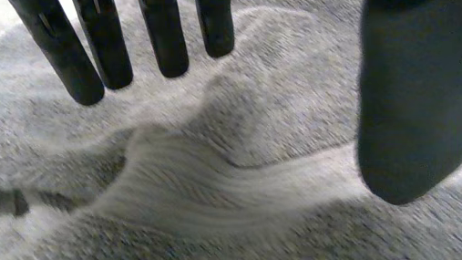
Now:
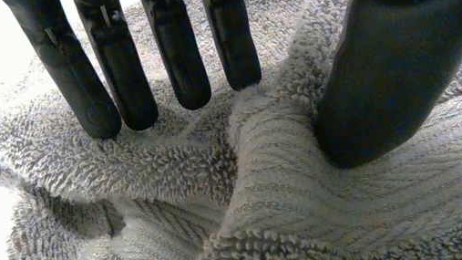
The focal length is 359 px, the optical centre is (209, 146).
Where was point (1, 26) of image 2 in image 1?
out of view
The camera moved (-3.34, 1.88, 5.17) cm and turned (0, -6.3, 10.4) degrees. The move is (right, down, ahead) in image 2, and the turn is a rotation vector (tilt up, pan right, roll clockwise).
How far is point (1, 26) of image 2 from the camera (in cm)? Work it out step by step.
In image 1: out of view, so can't triangulate
Depth by eye ≈ 66.9 cm
